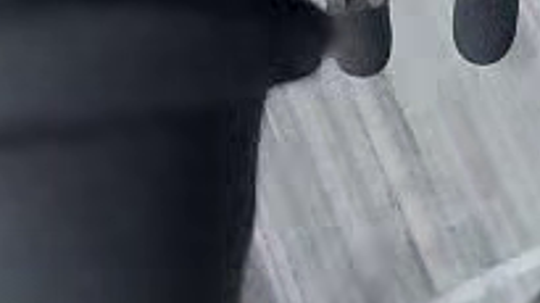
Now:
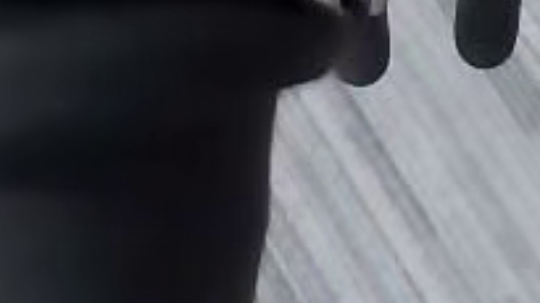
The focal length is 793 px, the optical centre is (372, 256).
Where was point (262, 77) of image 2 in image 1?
on the gripper
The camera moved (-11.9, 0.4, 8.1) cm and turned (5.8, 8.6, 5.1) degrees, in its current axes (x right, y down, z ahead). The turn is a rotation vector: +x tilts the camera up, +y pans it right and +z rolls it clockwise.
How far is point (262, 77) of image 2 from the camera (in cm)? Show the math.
In image 1: it moves with the camera, so can't triangulate
Depth by eye ≈ 6.2 cm
